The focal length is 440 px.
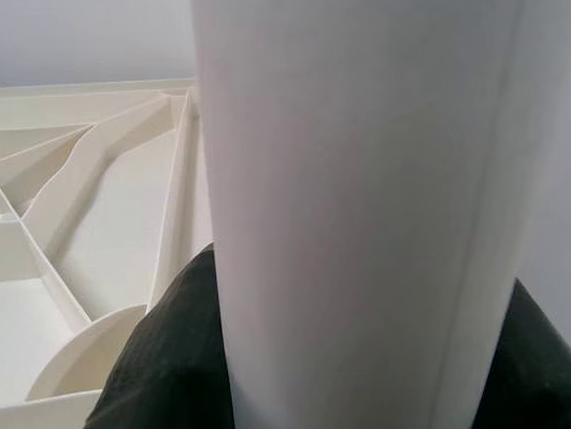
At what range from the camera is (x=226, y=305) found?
0.059 m

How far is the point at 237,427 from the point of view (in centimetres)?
6.4

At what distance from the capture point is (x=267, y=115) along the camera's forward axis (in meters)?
0.056

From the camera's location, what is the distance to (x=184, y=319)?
6.2 centimetres

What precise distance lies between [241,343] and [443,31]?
0.045 m

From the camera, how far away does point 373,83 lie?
5.0 centimetres

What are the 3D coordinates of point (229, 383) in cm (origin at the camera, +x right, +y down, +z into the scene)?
(-0.8, 2.4, 6.2)

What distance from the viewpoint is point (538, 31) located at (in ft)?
0.155

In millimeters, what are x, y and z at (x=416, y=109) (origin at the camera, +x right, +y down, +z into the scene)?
(15, -12, 50)

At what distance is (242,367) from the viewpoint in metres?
0.059

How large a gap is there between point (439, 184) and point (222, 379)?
39mm

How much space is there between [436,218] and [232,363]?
0.110 ft

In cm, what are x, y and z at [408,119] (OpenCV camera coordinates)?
(1.4, -1.1, 5.1)

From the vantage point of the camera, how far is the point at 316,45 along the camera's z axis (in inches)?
1.99

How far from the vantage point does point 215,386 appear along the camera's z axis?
0.195 ft
